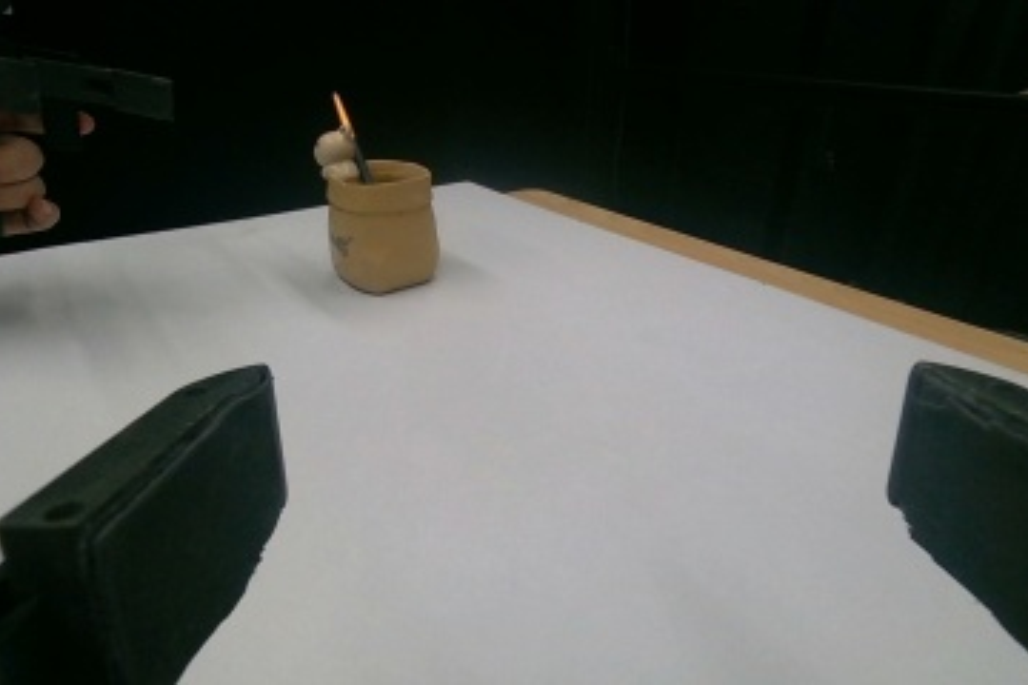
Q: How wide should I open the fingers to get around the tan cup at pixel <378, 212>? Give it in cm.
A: approximately 7.1 cm
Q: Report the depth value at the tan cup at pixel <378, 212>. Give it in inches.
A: approximately 16.1 in
